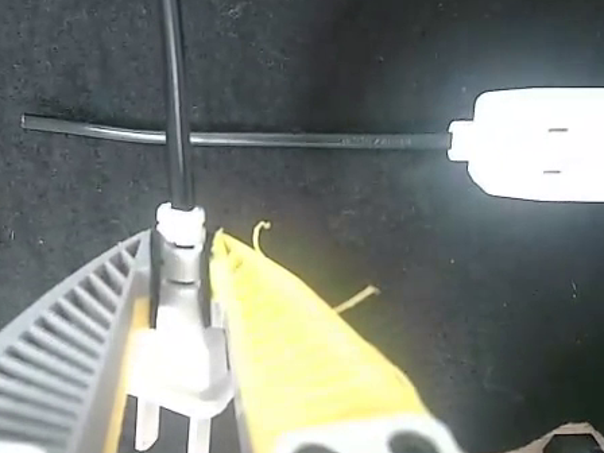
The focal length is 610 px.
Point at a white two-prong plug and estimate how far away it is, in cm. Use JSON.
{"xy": [177, 363], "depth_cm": 12.9}
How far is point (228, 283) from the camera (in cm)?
11.9
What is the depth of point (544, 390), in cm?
20.9
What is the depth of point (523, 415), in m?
0.213
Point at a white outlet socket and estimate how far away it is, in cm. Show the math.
Pixel: (565, 146)
Edge pixels: (560, 88), (560, 201)
Span in the image = 201 - 88 = 113 px
True span ~ 3.4 cm
Distance = focal length * true span / span in the image = 610 * 3.4 / 113 = 18.4 cm
